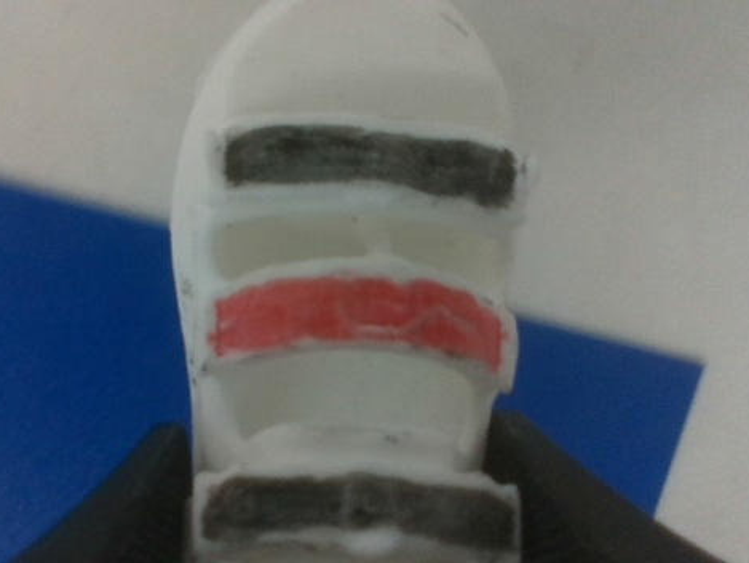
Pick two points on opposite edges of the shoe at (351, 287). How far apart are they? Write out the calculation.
Real span ≈ 8.2 cm
Edges: (176, 287), (507, 287)
Span in pixels = 507 - 176 = 331 px
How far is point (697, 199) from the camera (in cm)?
19.3
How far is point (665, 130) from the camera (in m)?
0.190
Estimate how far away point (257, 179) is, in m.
0.090
